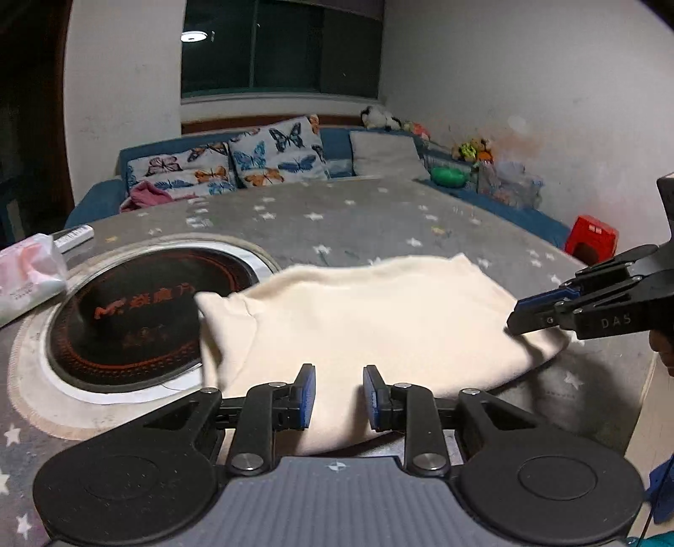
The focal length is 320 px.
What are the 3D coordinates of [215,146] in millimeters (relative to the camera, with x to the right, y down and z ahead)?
(-713, -864, 1561)

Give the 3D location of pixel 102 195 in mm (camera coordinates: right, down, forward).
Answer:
(-1053, -452, 1055)

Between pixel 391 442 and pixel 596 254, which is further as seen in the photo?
pixel 596 254

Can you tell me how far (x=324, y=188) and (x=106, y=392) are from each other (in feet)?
1.766

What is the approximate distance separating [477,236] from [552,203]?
6.140ft

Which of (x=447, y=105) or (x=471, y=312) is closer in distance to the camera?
(x=471, y=312)

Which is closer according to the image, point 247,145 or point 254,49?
point 247,145

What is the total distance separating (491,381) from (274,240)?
29.4cm

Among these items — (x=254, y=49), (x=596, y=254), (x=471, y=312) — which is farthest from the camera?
(x=254, y=49)

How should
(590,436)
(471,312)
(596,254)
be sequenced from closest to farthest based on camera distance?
(590,436)
(471,312)
(596,254)

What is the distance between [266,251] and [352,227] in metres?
0.136

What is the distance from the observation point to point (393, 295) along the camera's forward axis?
25.3cm

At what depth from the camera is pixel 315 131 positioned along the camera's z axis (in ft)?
5.988

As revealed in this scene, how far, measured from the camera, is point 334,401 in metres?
0.157

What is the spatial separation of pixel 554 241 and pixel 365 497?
6.002 feet

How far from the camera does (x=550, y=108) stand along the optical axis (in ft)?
4.805

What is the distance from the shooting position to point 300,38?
6.887ft

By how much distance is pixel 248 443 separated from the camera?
0.222ft

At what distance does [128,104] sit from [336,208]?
1.756m

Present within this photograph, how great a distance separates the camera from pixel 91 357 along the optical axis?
195 millimetres

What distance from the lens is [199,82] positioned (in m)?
1.912

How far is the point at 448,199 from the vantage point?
0.618 metres

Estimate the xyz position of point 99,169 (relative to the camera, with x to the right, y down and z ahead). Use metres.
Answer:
(-1.433, -0.762, 1.356)
